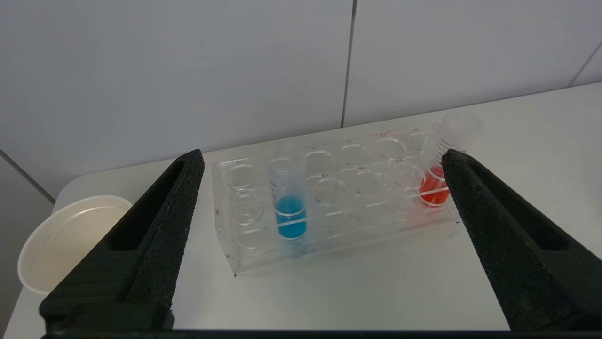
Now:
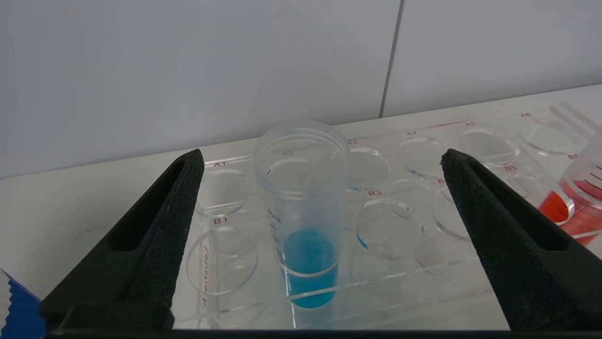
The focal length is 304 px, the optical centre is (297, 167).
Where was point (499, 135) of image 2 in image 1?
[399, 142]
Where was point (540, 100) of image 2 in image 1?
[454, 114]
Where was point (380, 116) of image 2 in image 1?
[341, 126]
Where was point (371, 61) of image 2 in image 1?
[334, 90]
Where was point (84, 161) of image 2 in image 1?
[141, 156]
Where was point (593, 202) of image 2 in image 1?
[435, 176]
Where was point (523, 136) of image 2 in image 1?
[412, 142]
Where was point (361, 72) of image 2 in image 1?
[328, 97]
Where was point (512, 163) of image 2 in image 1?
[405, 157]
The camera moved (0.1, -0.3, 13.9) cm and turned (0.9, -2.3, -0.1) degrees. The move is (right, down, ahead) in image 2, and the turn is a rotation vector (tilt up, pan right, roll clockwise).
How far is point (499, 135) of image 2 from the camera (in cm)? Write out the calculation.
In image 1: (399, 142)
Lens distortion: small
Corrected for the turn = (399, 142) rotated by (-0.9, 2.3, 0.1) degrees = (413, 147)
Parallax in x = 413 − 499 = -86 px
Pixels from centre = 413 − 297 = 116 px
Depth = (focal length × move right − pixels from centre × move ahead) / parallax = (304 × 0.1 − 116 × 13.9) / (-86) = (30.4 − 1612.4) / (-86) = -1582 / (-86) = 18.4 cm
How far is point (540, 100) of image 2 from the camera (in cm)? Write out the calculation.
In image 1: (454, 114)
Lens distortion: small
Corrected for the turn = (454, 114) rotated by (-0.9, 2.3, 0.1) degrees = (469, 118)
Parallax in x = 469 − 540 = -71 px
Pixels from centre = 469 − 297 = 172 px
Depth = (focal length × move right − pixels from centre × move ahead) / parallax = (304 × 0.1 − 172 × 13.9) / (-71) = (30.4 − 2390.8) / (-71) = -2360.4 / (-71) = 33.2 cm
